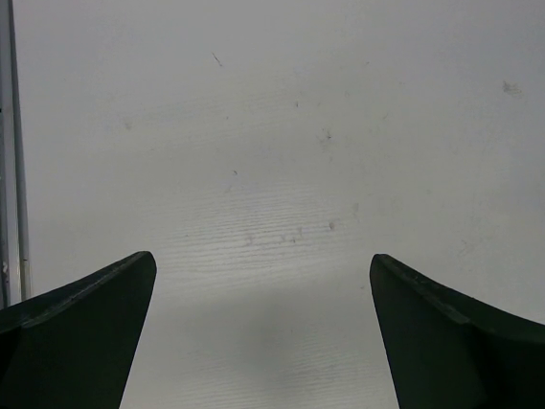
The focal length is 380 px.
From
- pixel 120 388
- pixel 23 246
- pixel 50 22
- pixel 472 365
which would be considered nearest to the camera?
pixel 472 365

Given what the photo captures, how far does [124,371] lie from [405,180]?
0.994 ft

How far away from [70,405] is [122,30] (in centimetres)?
37.8

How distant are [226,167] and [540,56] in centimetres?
33.9

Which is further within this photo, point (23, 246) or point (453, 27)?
point (453, 27)

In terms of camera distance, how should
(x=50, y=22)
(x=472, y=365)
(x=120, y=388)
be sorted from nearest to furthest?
(x=472, y=365) → (x=120, y=388) → (x=50, y=22)

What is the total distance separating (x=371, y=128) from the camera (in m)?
0.364

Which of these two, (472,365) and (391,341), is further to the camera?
(391,341)

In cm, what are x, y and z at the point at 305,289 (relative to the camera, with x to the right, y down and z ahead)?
(2.9, 7.7, 33.6)

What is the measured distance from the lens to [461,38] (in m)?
0.383

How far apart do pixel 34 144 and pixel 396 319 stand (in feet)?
1.208

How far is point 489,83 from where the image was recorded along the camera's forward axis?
1.228 ft

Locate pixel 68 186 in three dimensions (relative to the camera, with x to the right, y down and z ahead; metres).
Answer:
(-0.190, -0.017, 0.348)

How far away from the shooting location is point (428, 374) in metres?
0.094

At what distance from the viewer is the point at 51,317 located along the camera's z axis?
0.271 feet

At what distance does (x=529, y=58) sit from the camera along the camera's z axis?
380mm

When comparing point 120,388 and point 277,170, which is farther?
point 277,170

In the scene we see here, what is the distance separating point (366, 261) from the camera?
34.1cm

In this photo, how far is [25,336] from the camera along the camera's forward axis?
72 millimetres

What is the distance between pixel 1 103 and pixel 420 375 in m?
0.440

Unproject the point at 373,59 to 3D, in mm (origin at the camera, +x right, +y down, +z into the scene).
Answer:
(101, -145, 377)

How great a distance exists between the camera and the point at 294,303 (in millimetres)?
333

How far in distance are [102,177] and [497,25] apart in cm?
42.4
